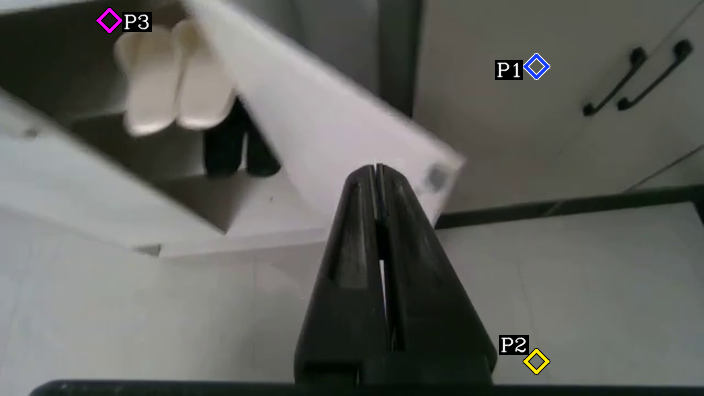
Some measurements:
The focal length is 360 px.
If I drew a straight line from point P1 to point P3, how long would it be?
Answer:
~0.687 m
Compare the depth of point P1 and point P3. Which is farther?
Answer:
point P3
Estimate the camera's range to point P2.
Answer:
~0.974 m
